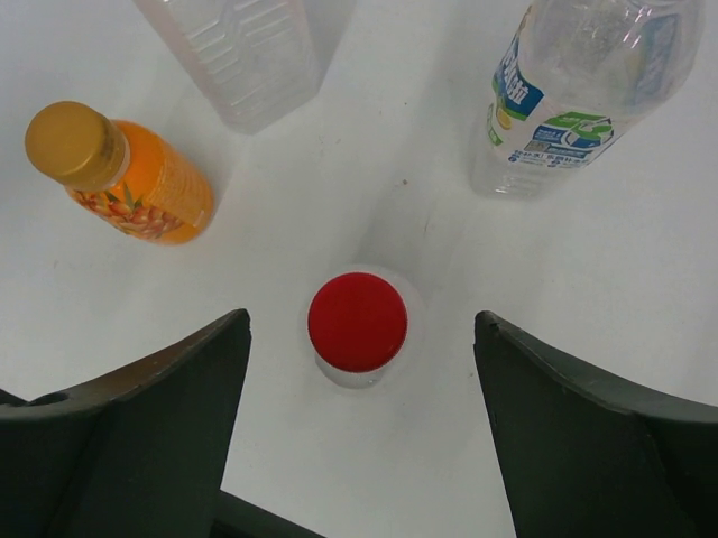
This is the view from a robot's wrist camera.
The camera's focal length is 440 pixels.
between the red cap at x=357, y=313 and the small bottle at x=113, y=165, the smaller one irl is the red cap.
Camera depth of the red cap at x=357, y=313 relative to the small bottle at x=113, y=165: closer.
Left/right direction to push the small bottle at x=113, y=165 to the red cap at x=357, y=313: right.
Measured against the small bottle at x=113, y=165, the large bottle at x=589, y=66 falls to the right in the image.
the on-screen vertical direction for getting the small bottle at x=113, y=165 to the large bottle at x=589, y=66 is up
